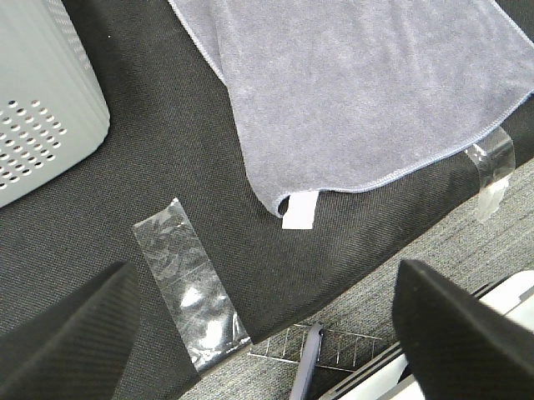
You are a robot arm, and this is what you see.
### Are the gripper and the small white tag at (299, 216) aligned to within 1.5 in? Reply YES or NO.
NO

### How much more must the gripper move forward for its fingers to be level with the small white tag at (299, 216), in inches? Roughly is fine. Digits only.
8

